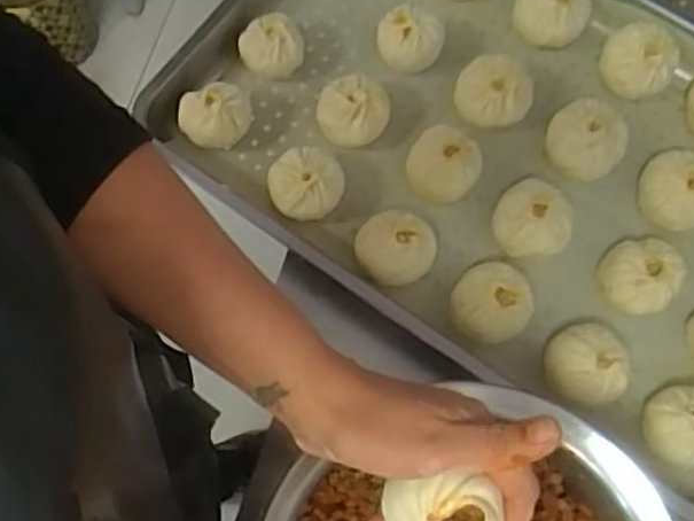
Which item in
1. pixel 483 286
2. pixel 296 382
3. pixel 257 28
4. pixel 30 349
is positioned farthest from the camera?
pixel 257 28

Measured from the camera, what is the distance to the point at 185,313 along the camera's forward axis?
38.6cm

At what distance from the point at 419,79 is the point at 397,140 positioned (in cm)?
5.9

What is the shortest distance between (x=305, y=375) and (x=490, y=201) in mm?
384

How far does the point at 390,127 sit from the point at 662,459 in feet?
1.206

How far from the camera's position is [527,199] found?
0.673 m

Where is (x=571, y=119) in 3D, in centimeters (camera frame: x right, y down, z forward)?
(19.4, -12.1, 70.3)

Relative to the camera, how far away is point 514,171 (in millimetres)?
730

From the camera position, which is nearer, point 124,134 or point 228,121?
point 124,134

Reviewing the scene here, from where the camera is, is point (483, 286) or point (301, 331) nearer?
point (301, 331)

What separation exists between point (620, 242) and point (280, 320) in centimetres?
39.4

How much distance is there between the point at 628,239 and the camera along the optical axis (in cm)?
67.7

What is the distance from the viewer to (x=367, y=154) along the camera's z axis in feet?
2.353

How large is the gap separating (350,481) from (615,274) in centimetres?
28.9

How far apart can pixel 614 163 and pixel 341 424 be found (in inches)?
17.50

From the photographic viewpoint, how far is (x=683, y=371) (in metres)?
0.662

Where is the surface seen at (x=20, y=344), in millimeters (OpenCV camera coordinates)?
(-105, 27, 243)

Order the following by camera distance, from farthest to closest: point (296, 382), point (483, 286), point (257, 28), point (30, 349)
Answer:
point (257, 28) > point (483, 286) > point (296, 382) > point (30, 349)

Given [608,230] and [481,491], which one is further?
[608,230]

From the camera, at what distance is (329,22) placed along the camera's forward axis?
30.13 inches

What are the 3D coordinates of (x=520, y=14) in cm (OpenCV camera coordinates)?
(16.0, -22.8, 75.5)

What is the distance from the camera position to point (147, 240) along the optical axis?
374 mm

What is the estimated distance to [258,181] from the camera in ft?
2.317
